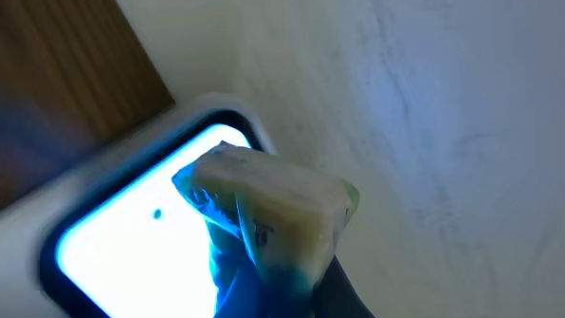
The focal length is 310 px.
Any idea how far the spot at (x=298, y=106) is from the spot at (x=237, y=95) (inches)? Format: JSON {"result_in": 1.7}
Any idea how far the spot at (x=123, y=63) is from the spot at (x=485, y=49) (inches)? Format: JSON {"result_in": 7.6}
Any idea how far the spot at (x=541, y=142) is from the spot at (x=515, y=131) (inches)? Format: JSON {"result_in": 0.5}
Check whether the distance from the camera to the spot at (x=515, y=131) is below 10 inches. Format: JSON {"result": true}
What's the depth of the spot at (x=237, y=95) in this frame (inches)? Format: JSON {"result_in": 7.7}
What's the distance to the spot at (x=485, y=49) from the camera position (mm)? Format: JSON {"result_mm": 129}
